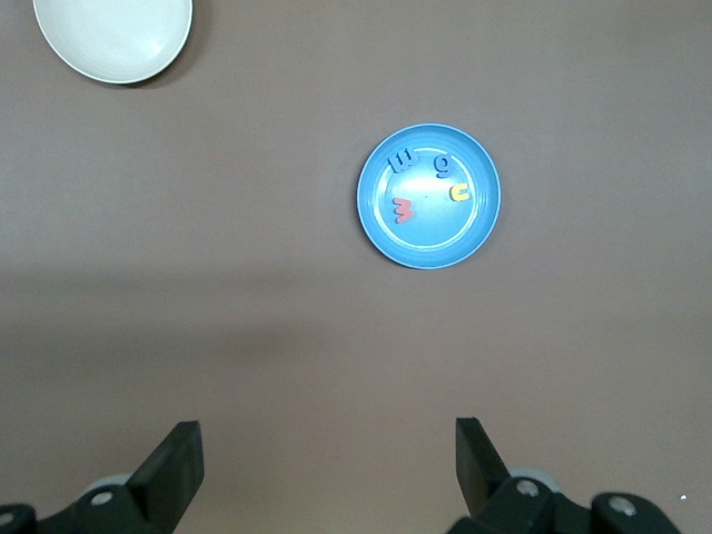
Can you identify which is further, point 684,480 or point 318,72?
point 684,480

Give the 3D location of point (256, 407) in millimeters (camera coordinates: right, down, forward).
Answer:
(-152, 206, 637)

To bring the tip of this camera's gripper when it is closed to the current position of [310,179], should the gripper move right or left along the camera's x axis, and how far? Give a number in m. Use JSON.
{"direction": "left", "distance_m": 0.056}

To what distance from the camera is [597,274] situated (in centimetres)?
63.1

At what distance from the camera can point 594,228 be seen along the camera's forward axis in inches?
24.56

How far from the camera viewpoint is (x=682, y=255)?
2.072 ft

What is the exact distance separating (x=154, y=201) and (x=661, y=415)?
823mm

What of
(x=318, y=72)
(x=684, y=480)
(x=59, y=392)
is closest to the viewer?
(x=318, y=72)

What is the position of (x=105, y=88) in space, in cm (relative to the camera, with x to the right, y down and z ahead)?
(-34.6, -24.6, 58.2)

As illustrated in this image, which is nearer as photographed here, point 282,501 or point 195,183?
point 195,183

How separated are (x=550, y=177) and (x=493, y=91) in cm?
14.6

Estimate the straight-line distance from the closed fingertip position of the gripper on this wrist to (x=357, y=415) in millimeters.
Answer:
506

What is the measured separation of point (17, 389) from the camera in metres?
0.625

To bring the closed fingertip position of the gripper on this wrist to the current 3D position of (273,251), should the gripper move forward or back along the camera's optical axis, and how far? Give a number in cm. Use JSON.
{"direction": "forward", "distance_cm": 45.1}

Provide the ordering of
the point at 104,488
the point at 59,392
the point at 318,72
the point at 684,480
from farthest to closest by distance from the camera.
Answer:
the point at 684,480, the point at 59,392, the point at 318,72, the point at 104,488

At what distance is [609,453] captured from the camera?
0.663 m

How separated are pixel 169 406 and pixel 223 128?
411 mm

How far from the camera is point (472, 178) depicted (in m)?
0.601

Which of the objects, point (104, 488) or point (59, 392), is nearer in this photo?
point (104, 488)

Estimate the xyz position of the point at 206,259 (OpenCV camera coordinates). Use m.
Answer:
(-0.217, -0.013, 0.613)

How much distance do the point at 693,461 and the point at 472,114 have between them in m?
0.638

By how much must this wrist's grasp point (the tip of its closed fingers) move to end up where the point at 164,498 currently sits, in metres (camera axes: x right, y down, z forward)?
(-0.044, 0.005, -0.044)

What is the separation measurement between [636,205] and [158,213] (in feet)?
2.256

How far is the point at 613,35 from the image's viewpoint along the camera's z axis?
0.594 m

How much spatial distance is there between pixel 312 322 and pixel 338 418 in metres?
0.153

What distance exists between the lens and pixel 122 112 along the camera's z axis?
586 millimetres

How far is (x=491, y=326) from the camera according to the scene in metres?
0.635
